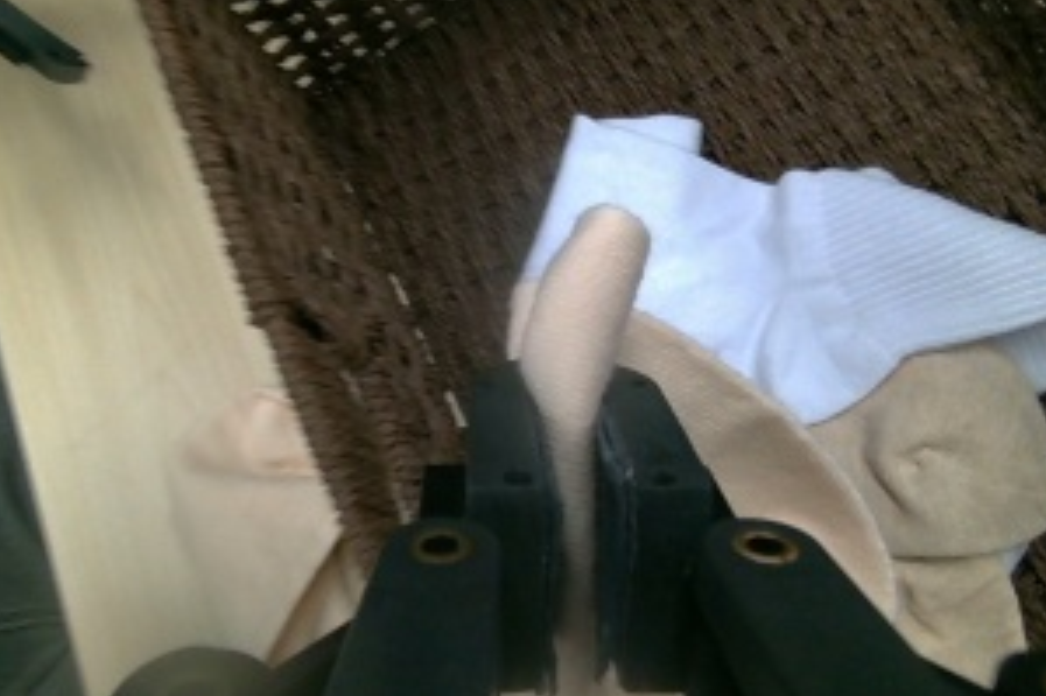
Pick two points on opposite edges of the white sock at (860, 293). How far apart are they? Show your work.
True size ~ 8.0 cm
Edge pixels: (816, 422), (898, 184)
Apparent size = sqrt((898 - 816)**2 + (422 - 184)**2) = 252 px
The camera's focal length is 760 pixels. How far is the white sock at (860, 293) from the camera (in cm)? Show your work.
Depth = focal length * true size / apparent size = 760 * 8.0 / 252 = 24.1 cm
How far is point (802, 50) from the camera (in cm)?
28.2
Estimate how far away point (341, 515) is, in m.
0.169
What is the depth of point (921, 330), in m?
0.225
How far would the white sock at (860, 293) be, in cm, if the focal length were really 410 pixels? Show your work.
Depth = focal length * true size / apparent size = 410 * 8.0 / 252 = 13.0 cm
